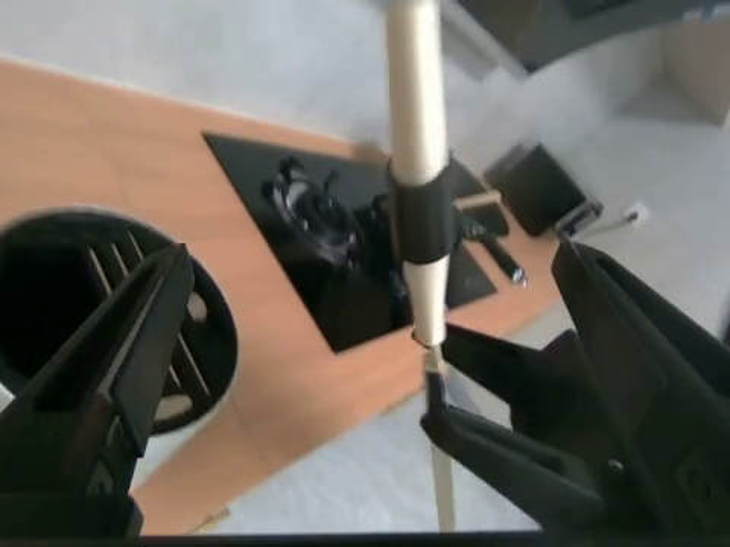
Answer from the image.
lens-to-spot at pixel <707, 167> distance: 177.3 centimetres.
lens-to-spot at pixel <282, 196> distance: 84.0 centimetres.
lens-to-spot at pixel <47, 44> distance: 60.7 centimetres.
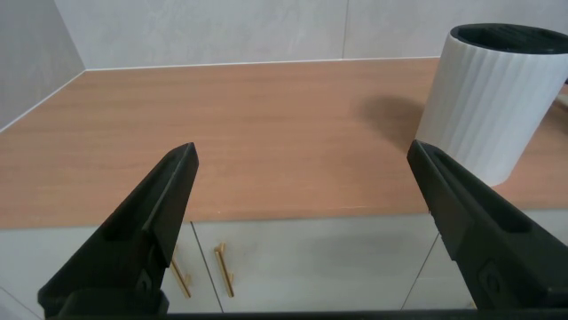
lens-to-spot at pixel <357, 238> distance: 46.9 centimetres.
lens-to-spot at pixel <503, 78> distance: 34.0 centimetres.
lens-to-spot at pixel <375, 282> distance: 58.3 centimetres.
